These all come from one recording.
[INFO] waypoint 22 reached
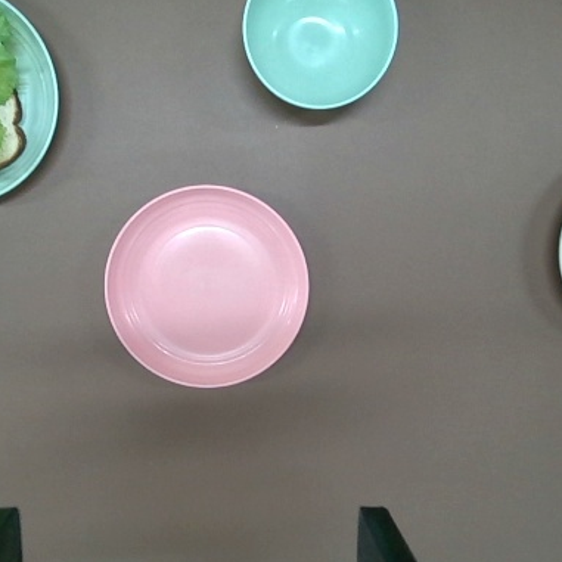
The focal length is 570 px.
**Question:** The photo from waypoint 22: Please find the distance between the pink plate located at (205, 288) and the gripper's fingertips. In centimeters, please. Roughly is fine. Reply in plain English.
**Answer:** Looks like 42cm.

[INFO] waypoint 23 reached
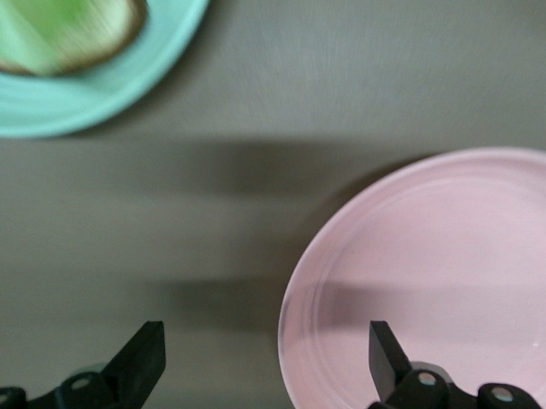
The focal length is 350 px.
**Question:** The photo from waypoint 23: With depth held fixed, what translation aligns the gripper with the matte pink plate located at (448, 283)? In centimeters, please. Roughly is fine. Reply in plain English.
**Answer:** 10cm right and 1cm up, roughly.

